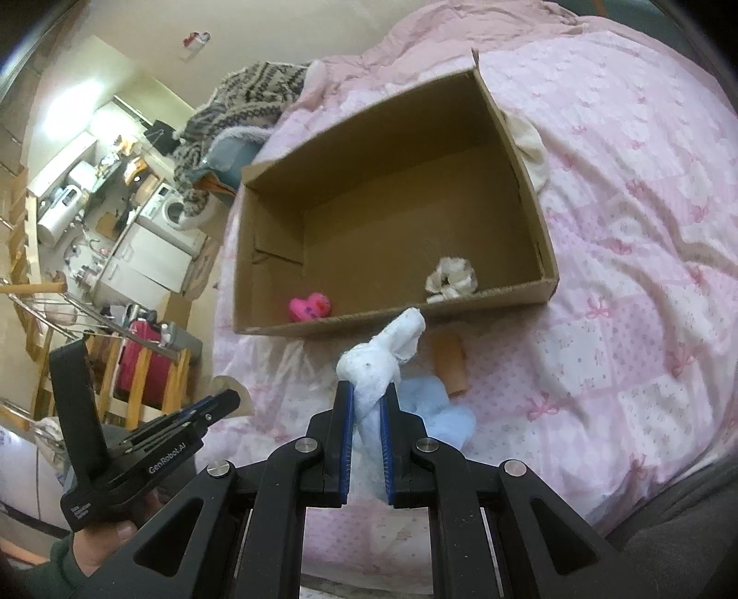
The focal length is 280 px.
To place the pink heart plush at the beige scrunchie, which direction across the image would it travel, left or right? Right.
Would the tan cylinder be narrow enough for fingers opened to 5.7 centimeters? Yes.
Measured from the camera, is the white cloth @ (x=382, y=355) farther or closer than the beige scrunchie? Closer.
